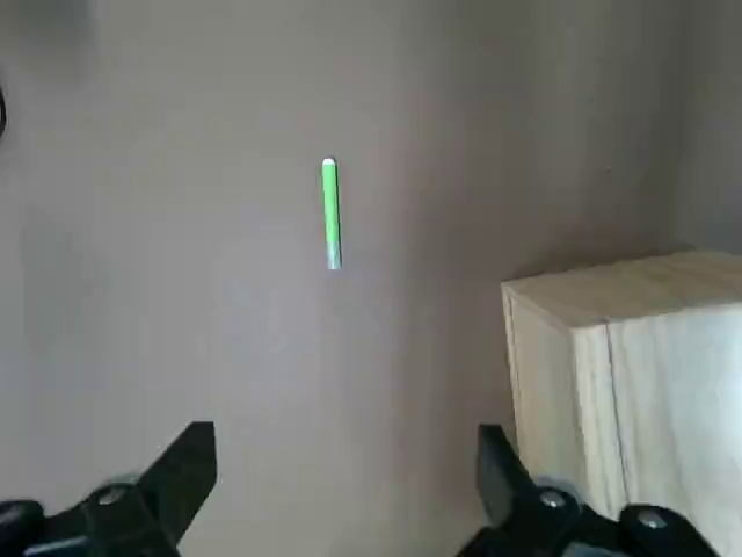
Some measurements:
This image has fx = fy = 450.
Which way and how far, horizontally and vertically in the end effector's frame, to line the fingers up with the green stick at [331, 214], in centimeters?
Move 5.1 cm to the left and 8.6 cm up.

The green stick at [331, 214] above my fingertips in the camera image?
Yes.

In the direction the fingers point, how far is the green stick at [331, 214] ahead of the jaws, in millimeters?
413 mm from the fingertips.

